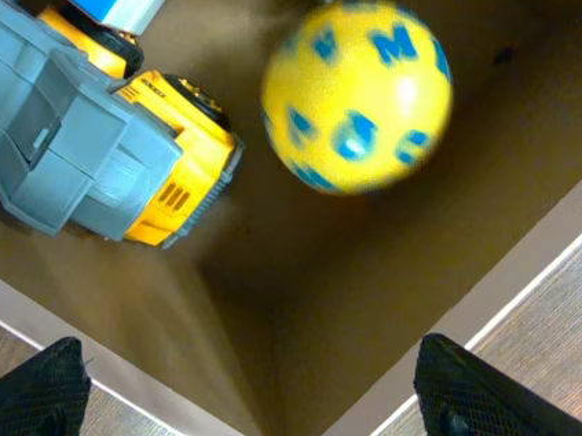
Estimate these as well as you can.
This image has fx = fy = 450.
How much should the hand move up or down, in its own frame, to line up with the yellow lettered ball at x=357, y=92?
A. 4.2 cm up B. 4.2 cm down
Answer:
A. 4.2 cm up
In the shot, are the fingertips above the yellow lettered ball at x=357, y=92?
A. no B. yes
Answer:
A. no
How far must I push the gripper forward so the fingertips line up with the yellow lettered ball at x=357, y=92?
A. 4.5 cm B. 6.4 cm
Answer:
B. 6.4 cm
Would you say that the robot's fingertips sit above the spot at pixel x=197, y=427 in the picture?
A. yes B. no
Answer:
A. yes
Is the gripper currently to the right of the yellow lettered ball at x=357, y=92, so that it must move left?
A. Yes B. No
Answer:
B. No
